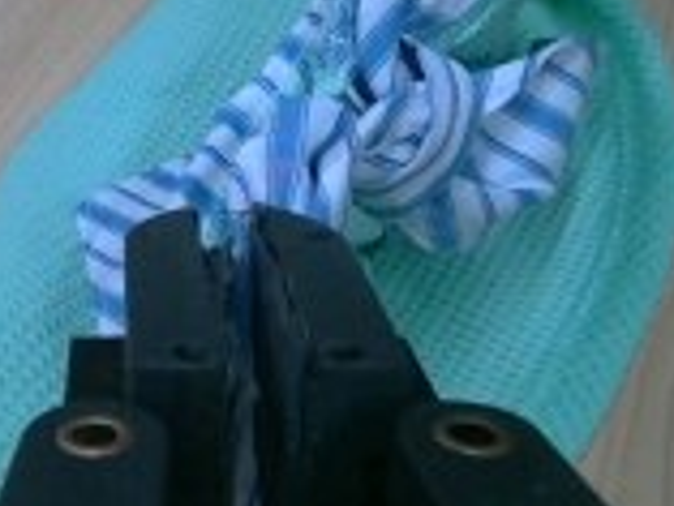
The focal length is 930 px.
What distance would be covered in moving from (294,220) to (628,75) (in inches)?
5.38

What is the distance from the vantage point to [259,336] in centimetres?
9.3

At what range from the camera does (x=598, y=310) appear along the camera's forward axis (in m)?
0.192

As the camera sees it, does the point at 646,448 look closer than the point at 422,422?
No

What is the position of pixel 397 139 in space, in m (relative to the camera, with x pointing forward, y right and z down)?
(0.131, 0.008, -0.016)

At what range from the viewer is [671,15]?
22.8cm

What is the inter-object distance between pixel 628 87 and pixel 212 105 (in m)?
0.088

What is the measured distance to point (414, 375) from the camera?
0.079 metres

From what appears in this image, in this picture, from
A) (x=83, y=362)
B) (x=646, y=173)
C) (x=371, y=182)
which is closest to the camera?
(x=83, y=362)

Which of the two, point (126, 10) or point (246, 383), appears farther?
point (126, 10)

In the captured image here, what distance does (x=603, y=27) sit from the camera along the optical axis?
21.6 cm

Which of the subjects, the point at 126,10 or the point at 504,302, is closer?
the point at 504,302

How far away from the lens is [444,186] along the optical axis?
0.451 feet

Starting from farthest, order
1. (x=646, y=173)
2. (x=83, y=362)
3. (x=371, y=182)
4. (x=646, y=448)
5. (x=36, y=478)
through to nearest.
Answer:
(x=646, y=173)
(x=646, y=448)
(x=371, y=182)
(x=83, y=362)
(x=36, y=478)

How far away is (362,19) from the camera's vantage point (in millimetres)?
130

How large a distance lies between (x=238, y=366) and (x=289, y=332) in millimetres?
14

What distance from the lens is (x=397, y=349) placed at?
80 mm

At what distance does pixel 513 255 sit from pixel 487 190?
0.056 m

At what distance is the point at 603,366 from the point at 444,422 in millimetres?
119

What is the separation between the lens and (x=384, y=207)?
13.9 centimetres

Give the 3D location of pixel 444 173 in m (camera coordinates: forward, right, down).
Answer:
(0.136, 0.014, -0.011)

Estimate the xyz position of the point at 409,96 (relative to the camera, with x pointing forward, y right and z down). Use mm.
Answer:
(131, 9, -21)

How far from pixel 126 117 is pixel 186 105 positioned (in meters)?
0.013
